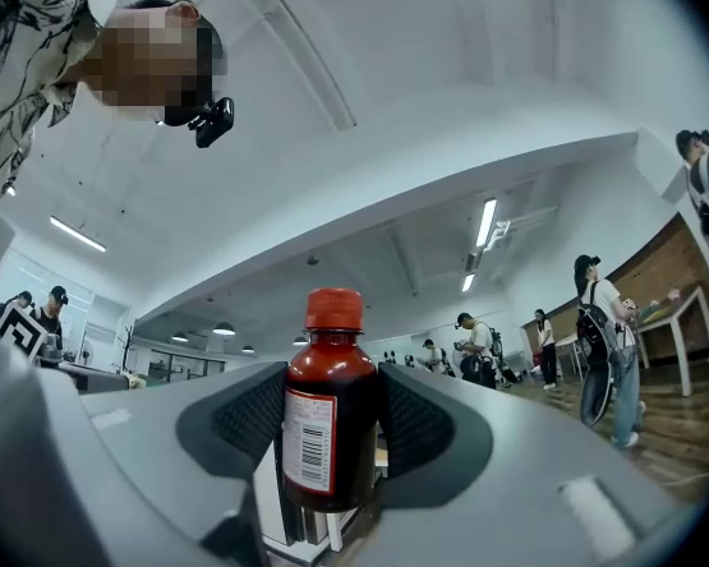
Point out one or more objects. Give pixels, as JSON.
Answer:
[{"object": "small dark bottle", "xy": [331, 418]}]

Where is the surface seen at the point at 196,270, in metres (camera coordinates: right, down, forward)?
(-2.062, -0.156, 2.050)

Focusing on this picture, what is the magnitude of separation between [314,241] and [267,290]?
4421mm

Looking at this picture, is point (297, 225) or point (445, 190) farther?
point (297, 225)

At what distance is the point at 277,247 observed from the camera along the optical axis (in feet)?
4.87

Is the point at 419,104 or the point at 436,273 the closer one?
the point at 419,104

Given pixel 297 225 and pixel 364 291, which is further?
pixel 364 291

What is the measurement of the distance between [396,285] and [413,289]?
1.879 ft

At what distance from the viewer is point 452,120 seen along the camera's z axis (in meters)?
1.24

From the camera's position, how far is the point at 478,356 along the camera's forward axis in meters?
1.39

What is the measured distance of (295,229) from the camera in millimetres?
1445

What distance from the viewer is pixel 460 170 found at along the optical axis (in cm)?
104.9

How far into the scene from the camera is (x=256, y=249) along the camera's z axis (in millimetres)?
1573

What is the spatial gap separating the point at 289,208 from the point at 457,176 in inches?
54.20

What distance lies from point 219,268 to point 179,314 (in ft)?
21.87

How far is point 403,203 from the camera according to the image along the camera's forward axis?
124.7cm

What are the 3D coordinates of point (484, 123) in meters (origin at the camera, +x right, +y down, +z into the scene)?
(1.070, -1.239, 1.112)

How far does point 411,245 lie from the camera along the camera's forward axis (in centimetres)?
408.7
